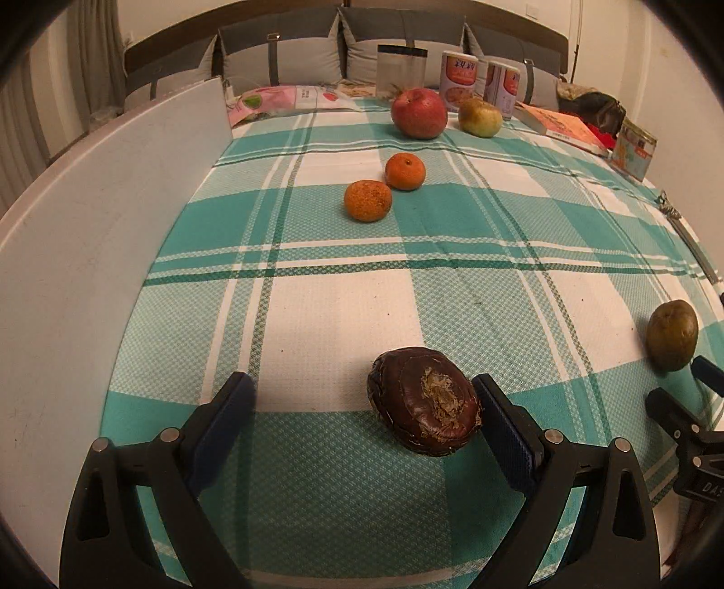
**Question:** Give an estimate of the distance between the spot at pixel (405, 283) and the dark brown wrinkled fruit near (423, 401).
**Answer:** 7.5 cm

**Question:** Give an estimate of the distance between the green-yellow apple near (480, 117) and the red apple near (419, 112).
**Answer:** 10.9 cm

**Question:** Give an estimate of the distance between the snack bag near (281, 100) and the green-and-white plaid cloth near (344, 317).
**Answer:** 40.3 cm

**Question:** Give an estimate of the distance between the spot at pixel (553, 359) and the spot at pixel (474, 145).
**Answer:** 28.4 cm

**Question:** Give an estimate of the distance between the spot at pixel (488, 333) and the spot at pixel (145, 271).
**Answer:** 22.0 cm

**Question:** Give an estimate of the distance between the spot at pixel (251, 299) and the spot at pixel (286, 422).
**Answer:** 7.0 cm

